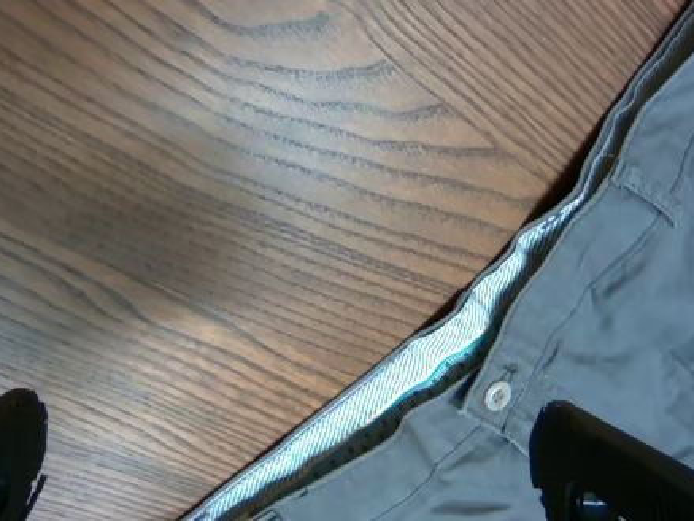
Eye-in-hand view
the grey shorts at pixel (628, 316) approach depth from the gripper tips (m) ... 0.155
the grey shorts at pixel (628, 316) lateral position vs fingertips (m; positive means right) ... 0.179
